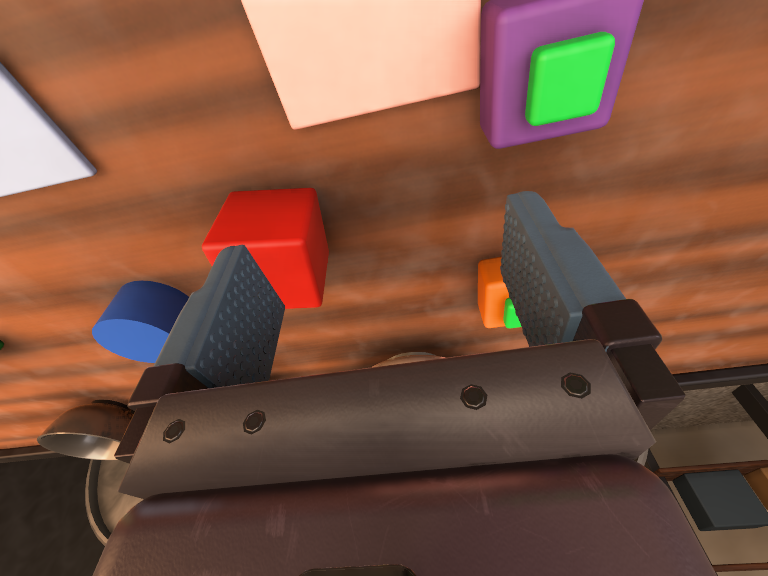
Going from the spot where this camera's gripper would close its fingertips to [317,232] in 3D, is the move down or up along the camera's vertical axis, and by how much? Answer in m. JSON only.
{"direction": "up", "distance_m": 0.019}

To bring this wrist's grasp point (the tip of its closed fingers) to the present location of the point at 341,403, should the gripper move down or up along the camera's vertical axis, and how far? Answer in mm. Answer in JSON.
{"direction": "down", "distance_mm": 34}

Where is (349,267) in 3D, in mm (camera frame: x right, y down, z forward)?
(-25, -15, 235)

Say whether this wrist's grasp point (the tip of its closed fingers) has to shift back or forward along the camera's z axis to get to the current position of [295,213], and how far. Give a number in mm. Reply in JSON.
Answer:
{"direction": "forward", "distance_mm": 39}

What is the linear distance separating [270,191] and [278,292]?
0.187ft

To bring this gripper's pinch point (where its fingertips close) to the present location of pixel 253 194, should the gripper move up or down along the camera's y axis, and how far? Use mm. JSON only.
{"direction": "up", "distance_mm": 40}

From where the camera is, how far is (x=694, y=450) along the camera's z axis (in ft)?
9.198

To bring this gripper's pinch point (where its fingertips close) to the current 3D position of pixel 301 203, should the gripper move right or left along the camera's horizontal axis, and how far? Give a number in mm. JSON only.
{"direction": "left", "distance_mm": 42}

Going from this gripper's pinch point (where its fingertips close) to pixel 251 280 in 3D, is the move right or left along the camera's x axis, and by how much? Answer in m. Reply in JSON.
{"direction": "left", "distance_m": 0.048}

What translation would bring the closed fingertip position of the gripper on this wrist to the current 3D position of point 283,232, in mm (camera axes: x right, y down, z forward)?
(-47, -15, 28)

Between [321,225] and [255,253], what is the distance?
2.01 inches

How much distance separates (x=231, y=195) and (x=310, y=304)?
2.94 inches

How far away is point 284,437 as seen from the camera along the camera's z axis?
6.3 centimetres

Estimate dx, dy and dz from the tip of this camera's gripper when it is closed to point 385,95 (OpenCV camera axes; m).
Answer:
(0.002, -0.075, 0.019)

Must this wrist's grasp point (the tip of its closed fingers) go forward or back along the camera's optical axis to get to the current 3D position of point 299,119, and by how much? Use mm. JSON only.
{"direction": "forward", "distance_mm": 25}

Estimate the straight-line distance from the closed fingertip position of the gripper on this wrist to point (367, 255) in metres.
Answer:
0.098

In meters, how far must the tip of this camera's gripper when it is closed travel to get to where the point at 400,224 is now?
0.084

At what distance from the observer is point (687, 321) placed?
0.296 m

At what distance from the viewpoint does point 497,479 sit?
52 millimetres

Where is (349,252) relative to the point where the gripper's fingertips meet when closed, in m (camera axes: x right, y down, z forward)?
(-0.022, -0.012, 0.094)
